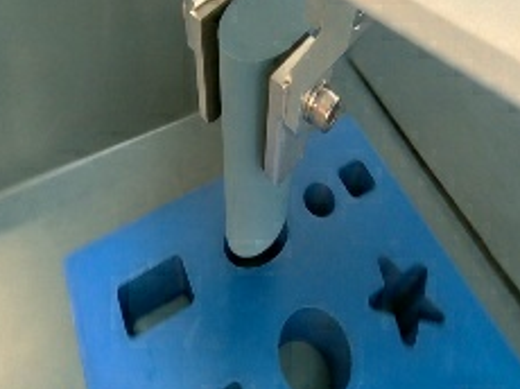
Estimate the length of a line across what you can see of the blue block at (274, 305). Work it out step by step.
Physical span ≈ 24.9 cm
Edges: (73, 305), (478, 305)
Apparent span = 478 − 73 = 405 px
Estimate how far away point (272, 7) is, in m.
0.126
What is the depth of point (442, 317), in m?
0.216
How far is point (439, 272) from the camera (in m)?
0.227
